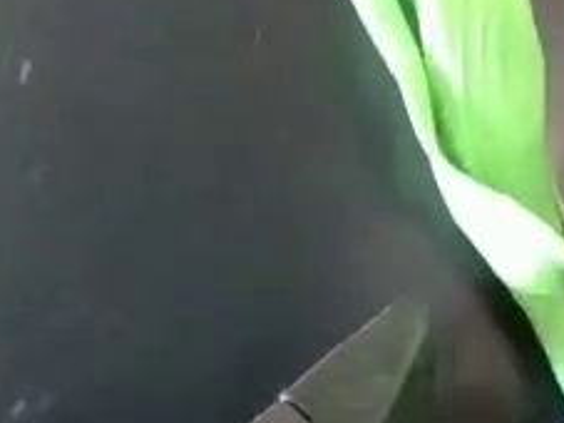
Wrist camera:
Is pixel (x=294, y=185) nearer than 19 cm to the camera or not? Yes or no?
yes
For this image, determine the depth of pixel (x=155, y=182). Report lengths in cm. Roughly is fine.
Around 12 cm.
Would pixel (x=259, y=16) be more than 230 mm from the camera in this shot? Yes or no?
no
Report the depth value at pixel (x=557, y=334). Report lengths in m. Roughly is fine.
Its depth is about 0.10 m.
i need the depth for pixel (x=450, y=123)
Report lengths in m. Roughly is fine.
It's 0.10 m away.
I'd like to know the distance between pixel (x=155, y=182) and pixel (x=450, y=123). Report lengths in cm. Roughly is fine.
I get 4 cm.
